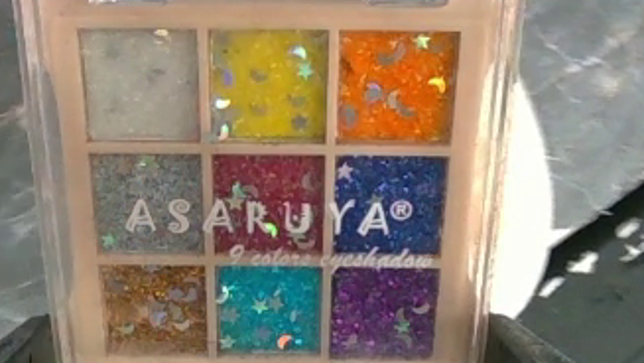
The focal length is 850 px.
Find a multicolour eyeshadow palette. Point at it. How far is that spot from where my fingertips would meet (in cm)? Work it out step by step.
Where the fingertips would meet: pixel (269, 336), depth ≈ 14.9 cm
Multicolour eyeshadow palette: pixel (264, 107), depth ≈ 12.5 cm
Ahead = object depth - fingertip depth = 12.5 - 14.9 = -2.4 cm
Right of the fingertips ≈ 0.0 cm
Down from the fingertips ≈ -3.6 cm
Total distance = sqrt(ahead^2 + right^2 + down^2) = sqrt((-2.4)^2 + 0.0^2 + (-3.6)^2) = 4.3 cm
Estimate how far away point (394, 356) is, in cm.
14.0
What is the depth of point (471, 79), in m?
0.125
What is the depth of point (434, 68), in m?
0.124
